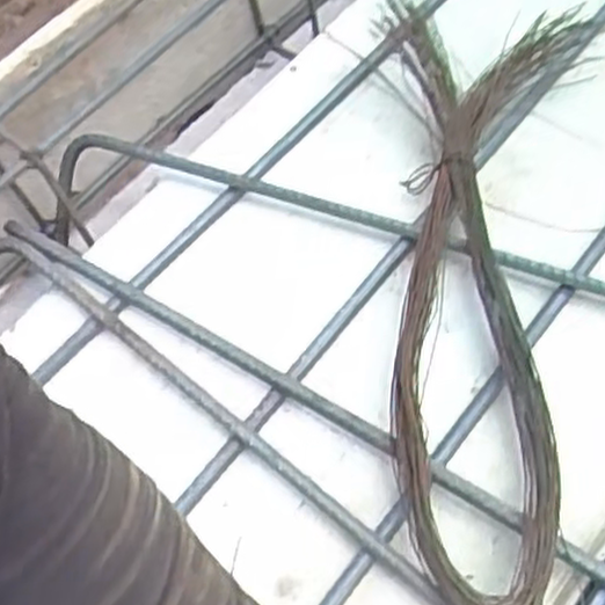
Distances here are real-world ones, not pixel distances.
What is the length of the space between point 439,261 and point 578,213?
0.104m

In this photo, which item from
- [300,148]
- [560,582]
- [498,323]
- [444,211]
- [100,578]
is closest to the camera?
[100,578]

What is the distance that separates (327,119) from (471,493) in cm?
31.2

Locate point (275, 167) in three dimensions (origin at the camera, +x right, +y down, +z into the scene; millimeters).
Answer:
(-19, -97, 667)

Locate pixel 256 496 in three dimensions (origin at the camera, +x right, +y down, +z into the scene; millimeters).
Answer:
(-27, 113, 533)

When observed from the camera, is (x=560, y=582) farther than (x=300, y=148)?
No

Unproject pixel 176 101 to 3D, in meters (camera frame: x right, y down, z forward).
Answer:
(-0.107, -0.171, 0.798)

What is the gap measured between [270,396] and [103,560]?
256mm

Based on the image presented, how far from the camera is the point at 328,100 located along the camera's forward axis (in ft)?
2.297

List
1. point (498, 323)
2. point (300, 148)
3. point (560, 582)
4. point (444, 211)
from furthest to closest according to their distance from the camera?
point (300, 148)
point (444, 211)
point (498, 323)
point (560, 582)

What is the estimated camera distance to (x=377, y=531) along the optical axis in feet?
1.667

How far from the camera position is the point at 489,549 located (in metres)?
0.509

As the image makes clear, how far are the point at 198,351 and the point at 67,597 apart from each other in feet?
0.955

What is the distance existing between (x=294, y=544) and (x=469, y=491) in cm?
10.3

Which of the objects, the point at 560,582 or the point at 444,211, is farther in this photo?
the point at 444,211

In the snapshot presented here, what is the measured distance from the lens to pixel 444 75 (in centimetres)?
64.9

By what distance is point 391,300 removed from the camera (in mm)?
602

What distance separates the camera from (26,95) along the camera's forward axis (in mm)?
661

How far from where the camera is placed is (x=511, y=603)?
1.459ft

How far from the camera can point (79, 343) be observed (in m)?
0.601

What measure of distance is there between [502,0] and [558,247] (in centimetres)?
29.4

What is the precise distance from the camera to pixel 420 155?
0.638 metres

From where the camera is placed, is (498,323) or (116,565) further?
(498,323)
